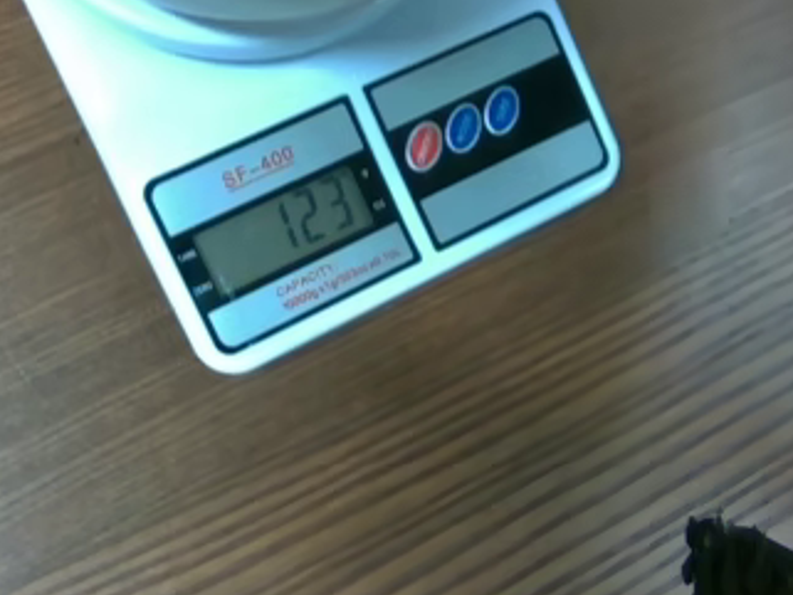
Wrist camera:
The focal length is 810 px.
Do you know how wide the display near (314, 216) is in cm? About 2.1 centimetres
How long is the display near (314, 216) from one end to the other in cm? About 5.1 centimetres
